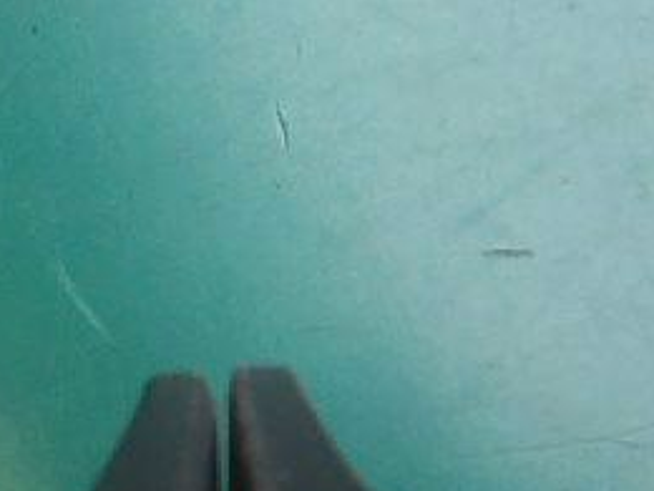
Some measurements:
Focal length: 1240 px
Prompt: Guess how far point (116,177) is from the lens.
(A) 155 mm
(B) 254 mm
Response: (B)

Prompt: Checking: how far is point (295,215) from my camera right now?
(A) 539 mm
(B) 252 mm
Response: (B)

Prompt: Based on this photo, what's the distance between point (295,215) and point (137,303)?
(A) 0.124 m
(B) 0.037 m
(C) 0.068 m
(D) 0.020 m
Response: (B)

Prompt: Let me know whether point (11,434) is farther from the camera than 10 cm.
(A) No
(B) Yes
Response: (B)

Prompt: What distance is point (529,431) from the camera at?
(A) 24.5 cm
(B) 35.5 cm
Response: (A)

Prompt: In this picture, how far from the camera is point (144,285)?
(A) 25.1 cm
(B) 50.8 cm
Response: (A)

